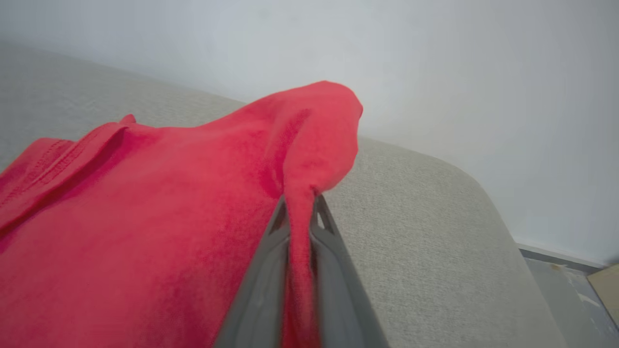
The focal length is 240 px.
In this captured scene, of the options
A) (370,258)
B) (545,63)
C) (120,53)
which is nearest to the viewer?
(370,258)

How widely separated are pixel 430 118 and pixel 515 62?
0.474 feet

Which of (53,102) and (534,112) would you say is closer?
(53,102)

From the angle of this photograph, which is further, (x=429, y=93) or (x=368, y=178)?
(x=429, y=93)

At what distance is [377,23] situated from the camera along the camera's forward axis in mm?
345

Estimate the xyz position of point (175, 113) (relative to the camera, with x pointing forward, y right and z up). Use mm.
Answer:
(251, -145, 85)

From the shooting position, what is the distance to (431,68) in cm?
38.0

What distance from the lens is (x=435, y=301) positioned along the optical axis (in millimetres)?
184

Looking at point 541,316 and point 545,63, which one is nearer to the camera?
point 541,316

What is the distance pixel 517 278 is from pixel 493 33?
34.4 centimetres

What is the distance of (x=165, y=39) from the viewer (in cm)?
38.6

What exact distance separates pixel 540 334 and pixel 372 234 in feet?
0.566

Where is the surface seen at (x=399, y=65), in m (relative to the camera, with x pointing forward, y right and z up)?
(0.382, 0.145, 0.206)

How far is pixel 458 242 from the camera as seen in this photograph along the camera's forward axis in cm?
23.7

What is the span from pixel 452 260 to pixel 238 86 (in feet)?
1.403

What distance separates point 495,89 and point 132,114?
1.720 ft

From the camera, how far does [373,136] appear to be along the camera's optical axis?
0.475 meters

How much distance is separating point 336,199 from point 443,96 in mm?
327

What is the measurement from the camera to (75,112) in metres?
0.210

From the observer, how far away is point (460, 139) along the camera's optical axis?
18.18 inches

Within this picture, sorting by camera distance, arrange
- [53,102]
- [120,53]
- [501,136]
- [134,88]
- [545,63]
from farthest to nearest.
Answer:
1. [501,136]
2. [120,53]
3. [545,63]
4. [134,88]
5. [53,102]

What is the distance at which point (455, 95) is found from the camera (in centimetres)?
40.5

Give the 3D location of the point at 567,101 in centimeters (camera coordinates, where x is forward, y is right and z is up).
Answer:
(38.6, 44.4, 15.6)
